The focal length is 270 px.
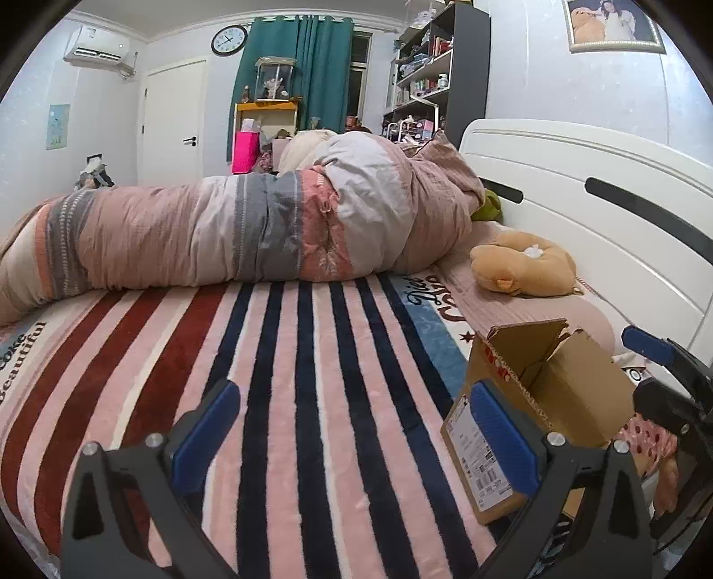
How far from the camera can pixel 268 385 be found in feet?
1.239

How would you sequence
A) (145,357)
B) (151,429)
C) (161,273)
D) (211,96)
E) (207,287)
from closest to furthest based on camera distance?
(151,429) < (145,357) < (161,273) < (207,287) < (211,96)

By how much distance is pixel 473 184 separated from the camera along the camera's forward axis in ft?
2.212

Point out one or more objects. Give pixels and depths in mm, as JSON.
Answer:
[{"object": "striped blanket", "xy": [290, 379], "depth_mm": 395}, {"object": "rolled duvet", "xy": [267, 232], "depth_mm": 554}, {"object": "white headboard", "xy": [579, 209], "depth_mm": 618}, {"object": "tan plush toy", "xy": [526, 264], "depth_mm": 513}]

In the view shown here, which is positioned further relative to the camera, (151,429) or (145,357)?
(145,357)

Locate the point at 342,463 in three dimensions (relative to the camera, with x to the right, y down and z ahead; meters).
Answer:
(-0.016, 0.192, 0.284)

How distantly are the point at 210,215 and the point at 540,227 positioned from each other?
1025 millimetres

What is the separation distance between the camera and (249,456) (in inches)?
10.70

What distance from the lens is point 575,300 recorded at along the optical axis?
0.481 m

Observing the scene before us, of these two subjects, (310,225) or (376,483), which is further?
(310,225)

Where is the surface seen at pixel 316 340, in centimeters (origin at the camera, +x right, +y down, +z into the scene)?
(-7.0, 7.0, 48.2)

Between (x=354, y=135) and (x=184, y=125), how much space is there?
2.922m

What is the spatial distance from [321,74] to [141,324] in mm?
2928

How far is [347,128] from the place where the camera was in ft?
8.215

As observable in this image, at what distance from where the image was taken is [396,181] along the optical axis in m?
0.551

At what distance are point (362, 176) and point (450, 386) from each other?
1.492ft

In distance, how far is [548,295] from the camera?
20.24 inches

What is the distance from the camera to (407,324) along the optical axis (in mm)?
556
